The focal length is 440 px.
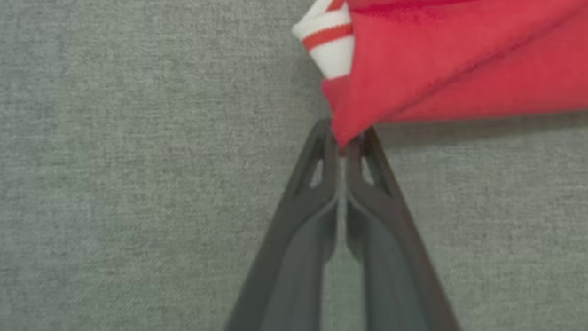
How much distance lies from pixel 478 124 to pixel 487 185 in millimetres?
19

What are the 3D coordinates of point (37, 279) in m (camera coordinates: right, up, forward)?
(-0.074, -0.033, 0.135)

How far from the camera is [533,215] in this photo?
12.9 centimetres

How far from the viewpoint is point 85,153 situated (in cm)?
13.3

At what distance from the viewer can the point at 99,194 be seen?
0.13 meters

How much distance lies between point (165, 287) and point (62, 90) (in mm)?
67

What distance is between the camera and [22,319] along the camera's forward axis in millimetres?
136

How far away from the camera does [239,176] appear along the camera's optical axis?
13.1cm

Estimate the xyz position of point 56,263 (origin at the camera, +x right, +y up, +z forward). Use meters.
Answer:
(-0.069, -0.028, 0.134)

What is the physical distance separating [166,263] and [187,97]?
4.9 cm

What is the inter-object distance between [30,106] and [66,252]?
4.5 centimetres

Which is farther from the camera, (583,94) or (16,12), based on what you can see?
(16,12)

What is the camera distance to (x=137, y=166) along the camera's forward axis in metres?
0.13

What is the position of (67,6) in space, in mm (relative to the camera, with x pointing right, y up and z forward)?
(-72, 50, 136)

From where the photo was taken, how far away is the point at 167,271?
133 millimetres

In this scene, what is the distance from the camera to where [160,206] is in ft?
0.43

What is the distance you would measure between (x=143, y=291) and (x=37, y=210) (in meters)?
0.04

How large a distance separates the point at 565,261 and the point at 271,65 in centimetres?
10.9

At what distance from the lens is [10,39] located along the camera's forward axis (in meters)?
0.14
